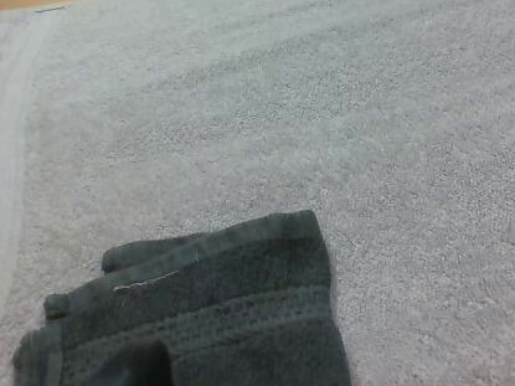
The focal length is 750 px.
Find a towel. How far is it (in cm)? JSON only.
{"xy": [235, 298], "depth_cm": 34.8}
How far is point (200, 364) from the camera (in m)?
0.326
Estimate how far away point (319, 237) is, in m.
0.389
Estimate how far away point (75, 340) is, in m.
0.347
